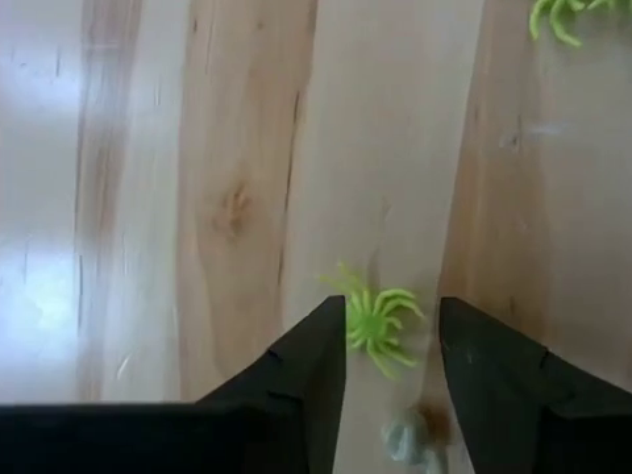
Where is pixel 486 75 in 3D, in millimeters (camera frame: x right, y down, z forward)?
(41, -39, 99)

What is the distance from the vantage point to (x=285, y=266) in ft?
0.41

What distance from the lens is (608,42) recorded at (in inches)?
3.39

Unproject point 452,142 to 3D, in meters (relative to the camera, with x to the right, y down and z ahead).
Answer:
(0.034, -0.023, 0.104)

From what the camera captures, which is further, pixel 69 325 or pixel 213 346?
pixel 69 325

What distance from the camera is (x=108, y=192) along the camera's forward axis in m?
0.15

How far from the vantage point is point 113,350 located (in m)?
0.16

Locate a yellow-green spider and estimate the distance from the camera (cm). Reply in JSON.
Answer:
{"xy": [382, 327], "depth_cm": 11.4}

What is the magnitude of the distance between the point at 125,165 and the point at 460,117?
108mm

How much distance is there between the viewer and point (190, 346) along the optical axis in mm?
144

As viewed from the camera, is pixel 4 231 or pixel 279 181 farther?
pixel 4 231

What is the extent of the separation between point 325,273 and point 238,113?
53 millimetres

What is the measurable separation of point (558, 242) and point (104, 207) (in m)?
0.14

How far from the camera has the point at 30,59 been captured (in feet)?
0.53

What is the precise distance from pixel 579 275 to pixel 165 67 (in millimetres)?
132

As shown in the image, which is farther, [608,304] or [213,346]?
[213,346]

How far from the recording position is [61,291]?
0.17m

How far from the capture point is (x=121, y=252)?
5.99 inches
